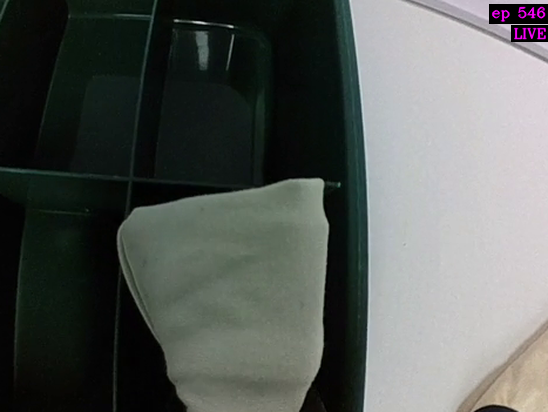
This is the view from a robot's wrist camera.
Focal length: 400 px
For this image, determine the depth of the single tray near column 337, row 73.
The depth of the single tray near column 337, row 73 is 11.7 cm.
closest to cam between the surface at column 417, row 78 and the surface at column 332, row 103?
Measured from the camera, the closer of the surface at column 417, row 78 and the surface at column 332, row 103 is the surface at column 332, row 103.
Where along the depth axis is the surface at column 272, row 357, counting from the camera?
The distance between the lens and the surface at column 272, row 357 is 6.3 cm.
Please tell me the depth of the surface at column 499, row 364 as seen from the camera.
Seen from the camera, the surface at column 499, row 364 lies at a depth of 20.3 cm.
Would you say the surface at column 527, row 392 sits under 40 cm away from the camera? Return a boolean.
true
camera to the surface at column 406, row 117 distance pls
The camera is separated from the surface at column 406, row 117 by 22.2 cm.
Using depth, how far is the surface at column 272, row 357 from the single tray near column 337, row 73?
In the real scene, the surface at column 272, row 357 and the single tray near column 337, row 73 are separated by 8.7 cm, point to point.
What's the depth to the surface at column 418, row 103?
The distance from the camera to the surface at column 418, row 103 is 22.6 cm.
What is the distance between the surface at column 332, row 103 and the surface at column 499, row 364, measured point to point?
In the real scene, the surface at column 332, row 103 and the surface at column 499, row 364 are separated by 19.1 cm, point to point.
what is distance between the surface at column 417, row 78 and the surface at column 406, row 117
The real-world distance between the surface at column 417, row 78 and the surface at column 406, row 117 is approximately 3.1 cm.
